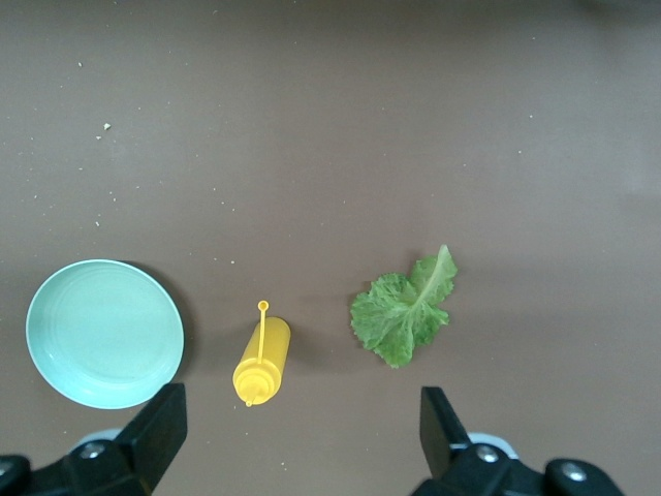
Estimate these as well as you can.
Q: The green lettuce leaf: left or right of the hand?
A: right
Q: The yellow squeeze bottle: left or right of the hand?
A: left
